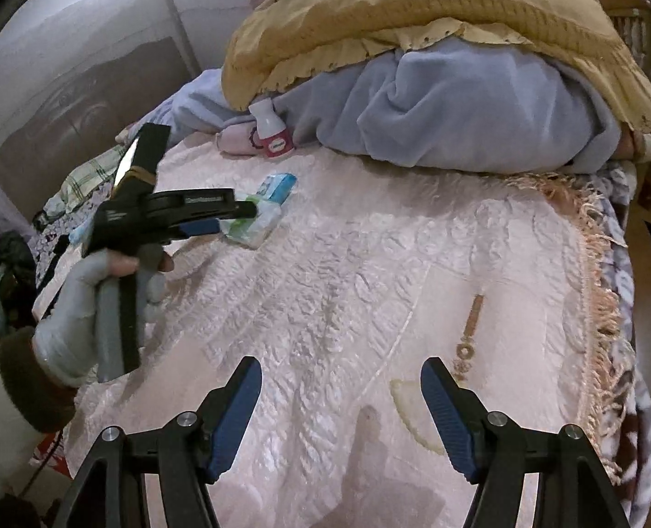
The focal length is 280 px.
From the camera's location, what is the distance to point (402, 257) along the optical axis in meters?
0.22

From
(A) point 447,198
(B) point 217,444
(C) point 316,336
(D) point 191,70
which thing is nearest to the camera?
(B) point 217,444

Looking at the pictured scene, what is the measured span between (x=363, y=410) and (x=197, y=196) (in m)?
0.20

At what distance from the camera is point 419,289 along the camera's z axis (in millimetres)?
193

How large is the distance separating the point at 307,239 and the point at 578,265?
0.796ft

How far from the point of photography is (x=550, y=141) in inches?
6.83

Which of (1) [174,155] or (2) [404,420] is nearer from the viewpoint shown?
(2) [404,420]

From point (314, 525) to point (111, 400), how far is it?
0.24 m

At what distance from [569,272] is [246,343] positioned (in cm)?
25.3

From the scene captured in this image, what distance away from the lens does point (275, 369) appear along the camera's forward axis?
0.19 m

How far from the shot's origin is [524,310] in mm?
148

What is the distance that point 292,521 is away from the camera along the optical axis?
0.10 metres

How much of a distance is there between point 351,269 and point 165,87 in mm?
2099

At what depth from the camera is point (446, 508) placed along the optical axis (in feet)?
0.29

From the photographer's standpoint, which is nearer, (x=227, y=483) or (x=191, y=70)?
(x=227, y=483)

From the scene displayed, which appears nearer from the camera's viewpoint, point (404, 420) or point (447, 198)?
point (404, 420)

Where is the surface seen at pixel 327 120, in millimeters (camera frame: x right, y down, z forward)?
(1, -192, 345)

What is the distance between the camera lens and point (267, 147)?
44.8cm

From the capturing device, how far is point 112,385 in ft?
0.70

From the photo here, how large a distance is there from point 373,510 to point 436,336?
11.0cm

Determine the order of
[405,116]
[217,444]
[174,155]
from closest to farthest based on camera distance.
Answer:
[217,444] → [405,116] → [174,155]

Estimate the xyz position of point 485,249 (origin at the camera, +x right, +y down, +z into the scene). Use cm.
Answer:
(12.2, -1.3, 19.2)

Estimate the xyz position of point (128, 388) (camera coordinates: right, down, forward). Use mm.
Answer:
(-195, 116, 209)
